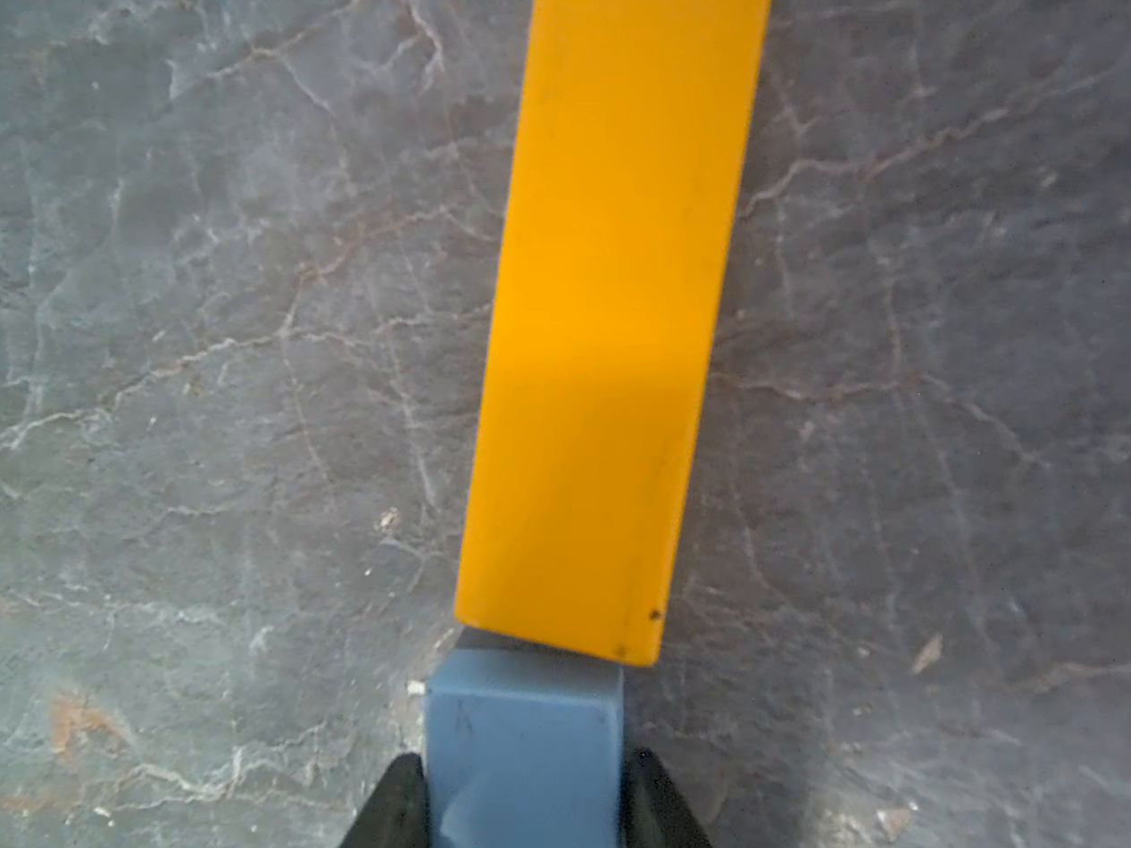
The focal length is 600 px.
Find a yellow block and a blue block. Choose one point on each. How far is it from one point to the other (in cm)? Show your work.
Yellow block: at (647, 13), depth ~ 7.4 cm
Blue block: at (522, 712), depth ~ 8.5 cm
Difference across the image ~ 8.6 cm
Depth difference = 8.5 - 7.4 = 1.1 cm
Distance = sqrt(difference across the image**2 + depth difference**2) = sqrt(8.6**2 + 1.1**2) = 8.7 cm
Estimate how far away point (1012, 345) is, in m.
0.082
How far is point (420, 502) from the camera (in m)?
0.102
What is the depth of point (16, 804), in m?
0.126
